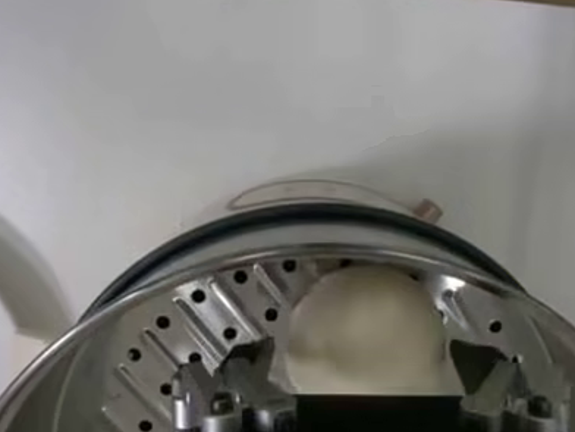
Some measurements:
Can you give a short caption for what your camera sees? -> A robot gripper reaches over a pale, rounded item in a metal steamer on a white surface.
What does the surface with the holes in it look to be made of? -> Shiny metal, likely stainless steel
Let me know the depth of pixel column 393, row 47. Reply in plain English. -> Roughly 366 mm.
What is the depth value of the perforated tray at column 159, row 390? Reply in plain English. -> That's 256 mm.
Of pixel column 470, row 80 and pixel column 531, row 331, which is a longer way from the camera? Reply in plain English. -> Pixel column 470, row 80.
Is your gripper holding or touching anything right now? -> Its jaws are on either side of a pale, rounded item, but it's unclear whether they are gripping it.
